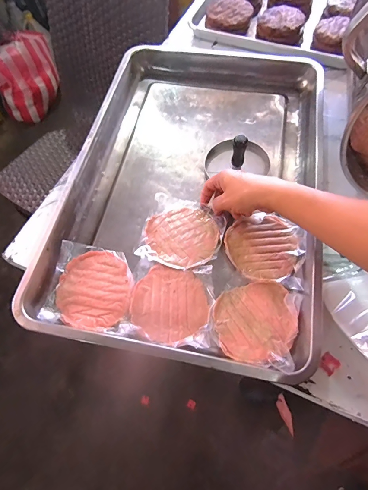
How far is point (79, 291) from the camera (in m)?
0.423
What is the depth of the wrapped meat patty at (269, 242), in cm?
45.0
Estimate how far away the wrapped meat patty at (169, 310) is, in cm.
42.1
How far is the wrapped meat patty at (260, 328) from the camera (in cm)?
40.0
